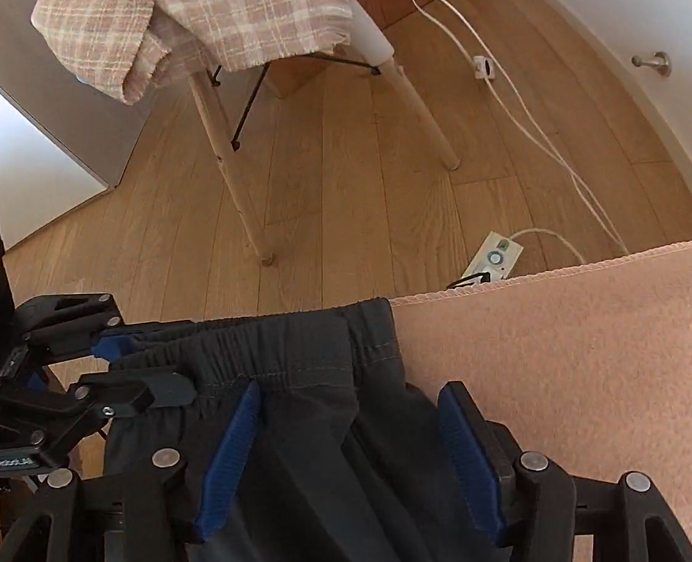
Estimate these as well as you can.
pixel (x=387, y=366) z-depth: 14.1 cm
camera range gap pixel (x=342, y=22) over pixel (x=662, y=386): 15.9 cm
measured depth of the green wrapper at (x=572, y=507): not found
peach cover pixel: (x=647, y=350)
